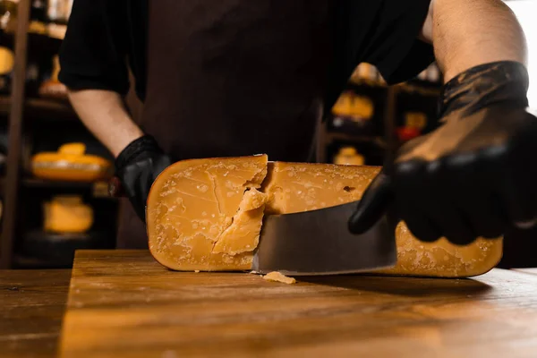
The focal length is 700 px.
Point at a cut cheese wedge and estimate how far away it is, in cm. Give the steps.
Location: (262, 187)
Edges: (149, 200), (501, 243)
Apparent size = √((501 - 149)² + (243 - 200)²) = 355 px
Physical size ≈ 37.4 cm
Distance = focal length × physical size / apparent size = 700 × 37.4 / 355 = 73.7 cm
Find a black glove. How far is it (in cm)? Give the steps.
Location: (140, 170)
Edges: (136, 213), (147, 135)
Apparent size = √((147 - 136)² + (213 - 135)²) = 79 px
Physical size ≈ 9.3 cm
Distance = focal length × physical size / apparent size = 700 × 9.3 / 79 = 82.4 cm
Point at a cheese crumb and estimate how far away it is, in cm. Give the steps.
Location: (278, 277)
Edges: (263, 276), (295, 281)
Apparent size = √((295 - 263)² + (281 - 276)²) = 32 px
Physical size ≈ 3.1 cm
Distance = focal length × physical size / apparent size = 700 × 3.1 / 32 = 67.8 cm
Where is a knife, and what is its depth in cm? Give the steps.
Location: (322, 244)
Edges: (259, 244), (396, 246)
Apparent size = √((396 - 259)² + (246 - 244)²) = 137 px
Physical size ≈ 13.1 cm
Distance = focal length × physical size / apparent size = 700 × 13.1 / 137 = 66.9 cm
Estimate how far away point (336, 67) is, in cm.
96.3
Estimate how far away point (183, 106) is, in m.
0.90
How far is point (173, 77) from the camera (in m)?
0.90
